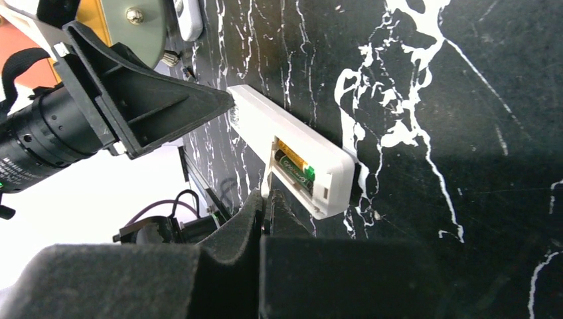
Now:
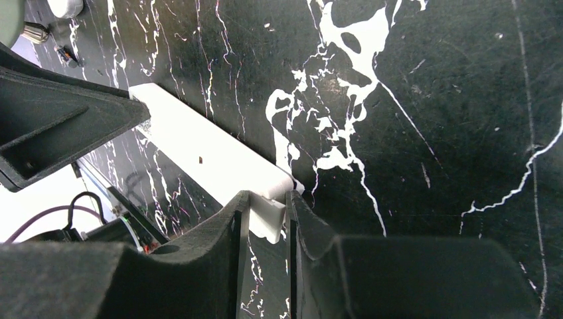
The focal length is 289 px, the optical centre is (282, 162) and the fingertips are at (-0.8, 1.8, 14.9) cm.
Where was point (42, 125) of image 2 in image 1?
[156, 107]
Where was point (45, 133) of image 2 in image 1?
[158, 114]
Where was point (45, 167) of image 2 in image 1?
[155, 139]
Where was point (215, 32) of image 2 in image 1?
[295, 26]
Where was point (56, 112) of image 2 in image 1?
[167, 98]
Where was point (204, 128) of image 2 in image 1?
[280, 116]
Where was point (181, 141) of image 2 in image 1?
[262, 131]
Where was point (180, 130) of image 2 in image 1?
[260, 118]
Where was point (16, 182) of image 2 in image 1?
[136, 148]
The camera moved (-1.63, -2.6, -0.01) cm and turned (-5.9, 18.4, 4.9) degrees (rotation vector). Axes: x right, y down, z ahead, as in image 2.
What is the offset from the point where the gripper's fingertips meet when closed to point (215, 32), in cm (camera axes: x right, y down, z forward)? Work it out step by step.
In image 1: (295, 26)
Lens distortion: small
Corrected for the turn = (295, 26) rotated by (5.9, -18.4, -4.9) degrees = (183, -17)
Parallax in y = -17 - 32 = -49 px
Pixels from centre = -17 - 162 = -179 px
Depth = (focal length * move down - pixels from centre * move ahead) / parallax = (289 * (-2.6) - (-179) * (-0.01)) / (-49) = (-751.4 - 1.79) / (-49) = -753.19 / (-49) = 15.4 cm
Right of the camera = (x - centre x) * depth / focal length = (215 - 282) * 15.4 / 289 = -3.6 cm
Down from the camera = (y - centre y) * depth / focal length = (32 - 162) * 15.4 / 289 = -6.9 cm
Offset = (right, down, depth) - fingertips = (-3.6, -6.9, 15.4) - (-0.8, 1.8, 14.9) = (-2.8, -8.7, 0.5) cm
Is that point where the fingertips would close? no
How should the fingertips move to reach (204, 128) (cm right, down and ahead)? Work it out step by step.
In image 1: (280, 116)
Lens distortion: small
Corrected for the turn = (280, 116) rotated by (5.9, -18.4, -4.9) degrees = (177, 86)
Parallax in y = 86 - 128 = -42 px
Pixels from centre = 86 - 162 = -76 px
Depth = (focal length * move down - pixels from centre * move ahead) / parallax = (289 * (-2.6) - (-76) * (-0.01)) / (-42) = (-751.4 - 0.76) / (-42) = -752.16 / (-42) = 17.9 cm
Right of the camera = (x - centre x) * depth / focal length = (204 - 282) * 17.9 / 289 = -4.8 cm
Down from the camera = (y - centre y) * depth / focal length = (128 - 162) * 17.9 / 289 = -2.1 cm
Offset = (right, down, depth) - fingertips = (-4.8, -2.1, 17.9) - (-0.8, 1.8, 14.9) = (-4.0, -3.9, 3.0) cm
Is that point where the fingertips would close? no
